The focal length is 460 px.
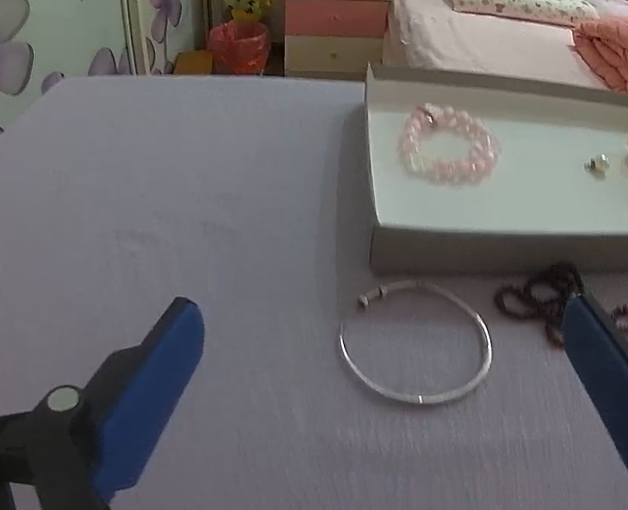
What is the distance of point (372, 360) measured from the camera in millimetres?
210

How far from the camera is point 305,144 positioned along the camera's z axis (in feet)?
1.10

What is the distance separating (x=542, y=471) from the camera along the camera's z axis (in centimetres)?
16.4

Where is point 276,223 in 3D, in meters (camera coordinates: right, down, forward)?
(-0.023, -0.018, 0.275)

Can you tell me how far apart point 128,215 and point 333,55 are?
69.68 inches

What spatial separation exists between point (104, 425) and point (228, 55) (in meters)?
1.86

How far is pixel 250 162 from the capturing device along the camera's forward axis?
12.57 inches

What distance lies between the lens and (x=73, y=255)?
25.4 centimetres

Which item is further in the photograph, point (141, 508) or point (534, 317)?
point (534, 317)

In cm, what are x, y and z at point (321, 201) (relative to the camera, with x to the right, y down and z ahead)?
(0.4, -3.4, 29.0)

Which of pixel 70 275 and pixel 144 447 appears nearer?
pixel 144 447

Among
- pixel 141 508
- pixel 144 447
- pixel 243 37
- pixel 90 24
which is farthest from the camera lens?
pixel 243 37

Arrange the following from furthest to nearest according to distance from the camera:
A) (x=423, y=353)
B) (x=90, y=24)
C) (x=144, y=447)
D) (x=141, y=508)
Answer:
(x=90, y=24) > (x=423, y=353) > (x=141, y=508) > (x=144, y=447)

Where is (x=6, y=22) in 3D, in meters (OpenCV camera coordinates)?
(-0.658, -0.426, 0.700)

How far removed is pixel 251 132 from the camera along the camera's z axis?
0.35m

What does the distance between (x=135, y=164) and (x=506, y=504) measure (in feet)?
1.02

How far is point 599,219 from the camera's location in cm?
27.3

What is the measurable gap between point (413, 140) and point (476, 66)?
103.8 cm

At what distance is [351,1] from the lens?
5.434 feet

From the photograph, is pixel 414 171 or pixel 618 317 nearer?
pixel 618 317

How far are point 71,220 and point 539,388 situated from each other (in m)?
0.29

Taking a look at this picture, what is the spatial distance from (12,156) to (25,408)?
0.24 m

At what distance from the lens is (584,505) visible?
0.490 ft
